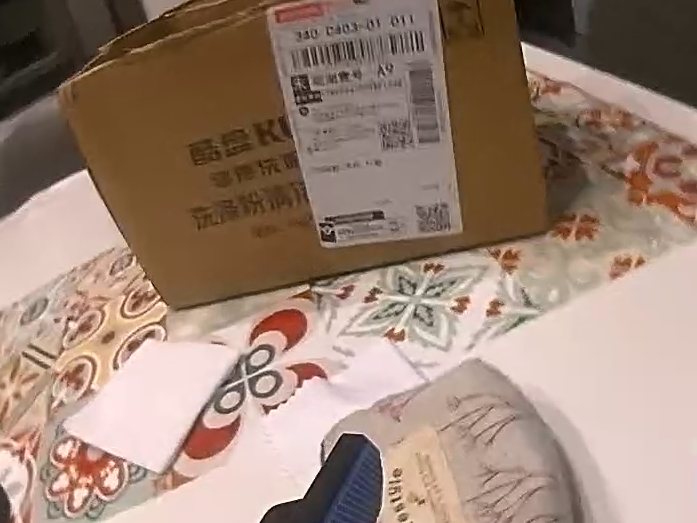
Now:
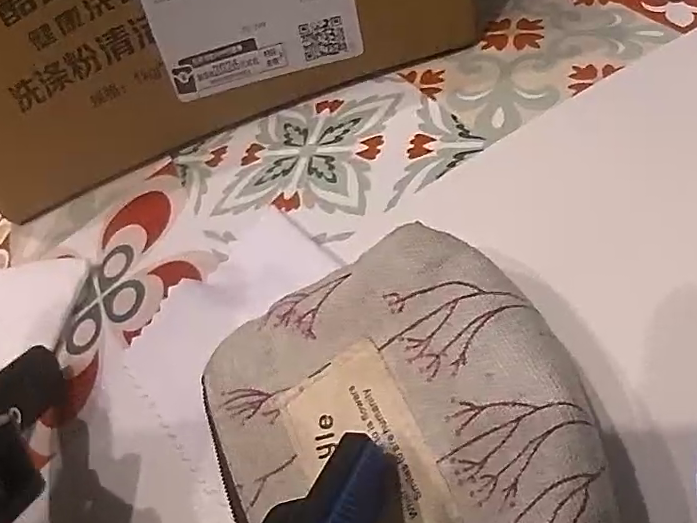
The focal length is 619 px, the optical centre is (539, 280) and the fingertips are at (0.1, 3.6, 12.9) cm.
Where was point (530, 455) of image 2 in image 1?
[522, 502]
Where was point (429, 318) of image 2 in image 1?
[472, 413]
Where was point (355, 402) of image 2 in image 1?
[418, 462]
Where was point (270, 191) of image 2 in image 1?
[384, 325]
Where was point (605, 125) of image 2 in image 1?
[633, 308]
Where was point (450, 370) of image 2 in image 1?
[481, 447]
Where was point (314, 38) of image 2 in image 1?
[427, 217]
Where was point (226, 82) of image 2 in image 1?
[359, 239]
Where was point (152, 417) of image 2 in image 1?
[277, 463]
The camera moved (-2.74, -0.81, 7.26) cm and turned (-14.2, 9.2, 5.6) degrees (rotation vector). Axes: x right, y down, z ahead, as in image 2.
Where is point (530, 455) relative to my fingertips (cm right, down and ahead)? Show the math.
Match in image 1: (522, 502)
Lens distortion: too large to triangulate
Depth by eye ≈ 10.3 cm
Right of the camera = (x - centre x) * depth / focal length = (530 - 539) * 10.3 / 619 = -0.1 cm
Down from the camera = (y - centre y) * depth / focal length = (455 - 280) * 10.3 / 619 = 2.9 cm
Offset = (right, down, depth) - fingertips = (-0.1, 2.9, 10.3) - (0.1, 3.6, 12.9) = (-0.2, -0.7, -2.6) cm
Between the fingers? maybe
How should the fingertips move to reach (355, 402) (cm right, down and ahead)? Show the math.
Match in image 1: (418, 462)
Lens distortion: too large to triangulate
Depth by eye ≈ 12.2 cm
Right of the camera ≈ -3.8 cm
Down from the camera ≈ 2.5 cm
Offset = (right, down, depth) - fingertips = (-3.8, 2.5, 12.2) - (0.1, 3.6, 12.9) = (-3.9, -1.1, -0.7) cm
Between the fingers? maybe
